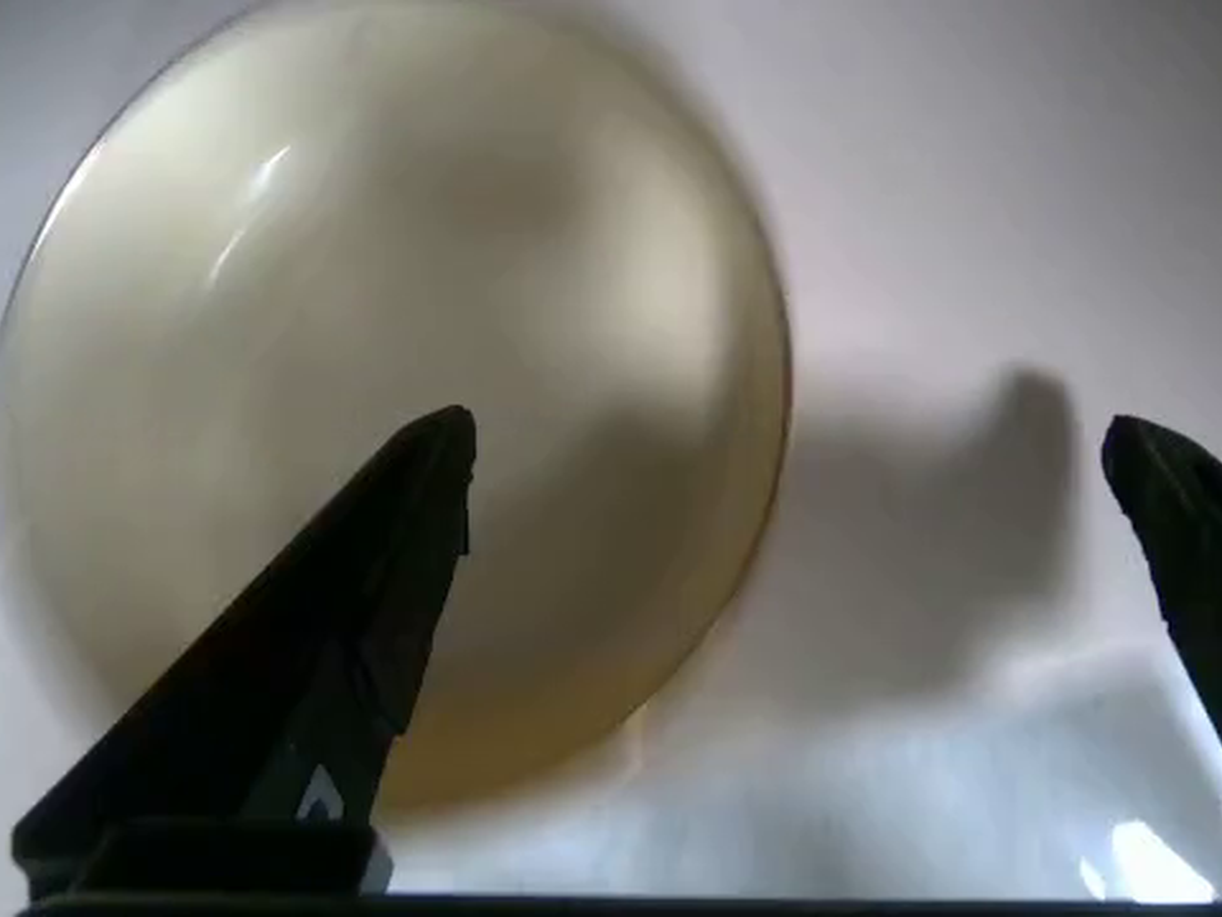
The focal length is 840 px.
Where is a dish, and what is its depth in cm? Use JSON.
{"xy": [385, 406], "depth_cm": 16.2}
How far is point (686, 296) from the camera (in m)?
0.15
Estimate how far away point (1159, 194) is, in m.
0.14
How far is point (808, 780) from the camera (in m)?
0.14
